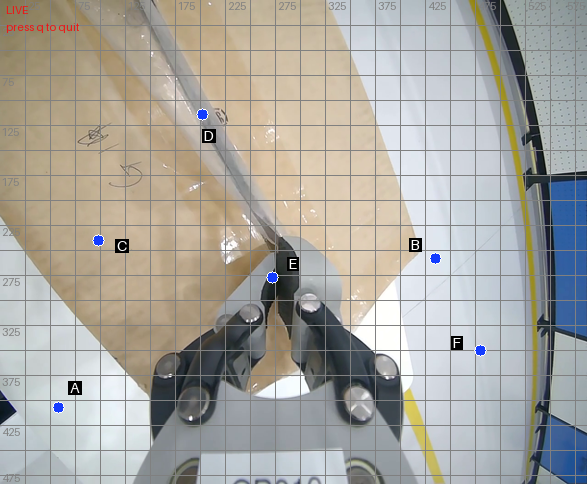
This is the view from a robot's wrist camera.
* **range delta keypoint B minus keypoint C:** 120.8 centimetres.
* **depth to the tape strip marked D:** 11.0 centimetres.
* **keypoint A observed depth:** 26.4 centimetres.
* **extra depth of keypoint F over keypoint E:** 147.6 centimetres.
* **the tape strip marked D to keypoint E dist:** 8.9 centimetres.
